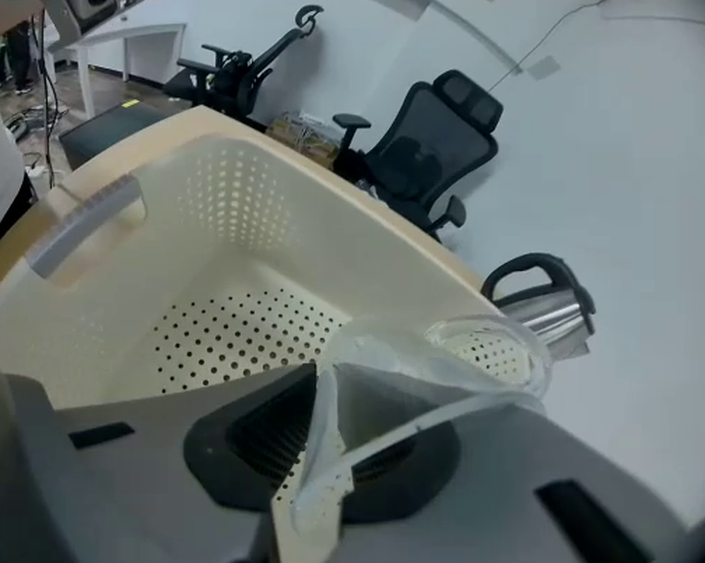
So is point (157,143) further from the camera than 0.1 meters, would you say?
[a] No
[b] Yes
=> b
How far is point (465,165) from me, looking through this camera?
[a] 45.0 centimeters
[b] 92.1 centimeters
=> b
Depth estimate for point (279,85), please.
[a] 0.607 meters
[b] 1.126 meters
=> b
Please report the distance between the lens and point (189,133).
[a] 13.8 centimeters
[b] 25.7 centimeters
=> b
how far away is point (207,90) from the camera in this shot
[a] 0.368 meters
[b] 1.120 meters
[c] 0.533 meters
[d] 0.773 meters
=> d
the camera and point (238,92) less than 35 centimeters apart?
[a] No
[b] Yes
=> a
